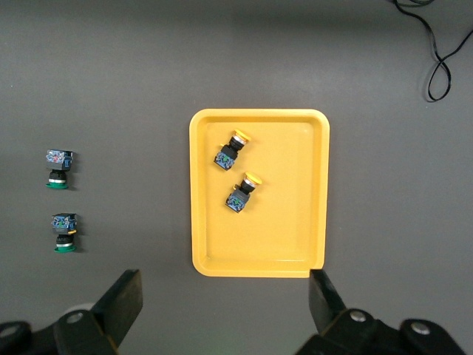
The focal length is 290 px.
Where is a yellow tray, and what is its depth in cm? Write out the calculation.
Location: (275, 238)
Edge pixels: (259, 109), (259, 276)
Apparent span = 276 - 109 = 167 px
Actual span ≈ 33.4 cm
Distance = focal length * actual span / apparent span = 290 * 33.4 / 167 = 58.0 cm
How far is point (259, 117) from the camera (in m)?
0.552
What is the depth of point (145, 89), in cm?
57.0
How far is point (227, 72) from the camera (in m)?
0.560
